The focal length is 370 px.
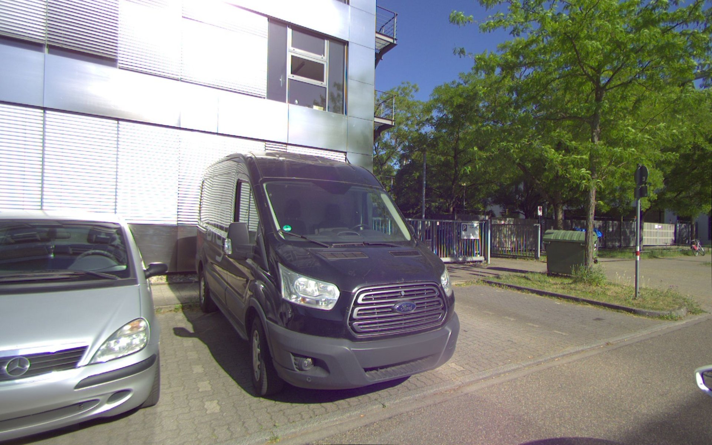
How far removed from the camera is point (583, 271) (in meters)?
9.16

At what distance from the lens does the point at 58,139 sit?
7.57 metres

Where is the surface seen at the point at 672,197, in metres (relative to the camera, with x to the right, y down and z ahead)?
(19.11, -1.63, 22.21)

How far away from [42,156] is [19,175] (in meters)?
0.51

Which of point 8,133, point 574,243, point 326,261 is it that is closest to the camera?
point 326,261

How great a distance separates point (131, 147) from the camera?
824 centimetres

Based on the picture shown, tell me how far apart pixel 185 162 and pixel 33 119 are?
9.37 feet

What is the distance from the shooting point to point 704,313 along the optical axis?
278 inches

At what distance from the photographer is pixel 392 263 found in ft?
10.8

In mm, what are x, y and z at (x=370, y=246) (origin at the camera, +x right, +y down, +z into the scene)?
(111, 192, 3397)

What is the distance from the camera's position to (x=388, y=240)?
153 inches

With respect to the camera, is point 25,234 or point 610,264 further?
point 610,264

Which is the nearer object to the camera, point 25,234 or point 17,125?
point 25,234

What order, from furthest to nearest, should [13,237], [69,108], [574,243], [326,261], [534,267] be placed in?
[534,267] > [574,243] > [69,108] > [13,237] > [326,261]

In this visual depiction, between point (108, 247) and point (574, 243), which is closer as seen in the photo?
point (108, 247)

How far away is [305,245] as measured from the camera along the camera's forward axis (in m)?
3.20

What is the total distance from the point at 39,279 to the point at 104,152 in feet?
20.9

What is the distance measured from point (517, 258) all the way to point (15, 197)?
16.5 metres

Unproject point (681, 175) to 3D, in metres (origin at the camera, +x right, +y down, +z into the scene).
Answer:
(20.58, -3.03, 23.25)

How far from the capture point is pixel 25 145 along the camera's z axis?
7.43m

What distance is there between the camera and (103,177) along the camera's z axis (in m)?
8.01

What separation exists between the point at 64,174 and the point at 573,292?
441 inches

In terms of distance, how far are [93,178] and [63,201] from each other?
28.1 inches
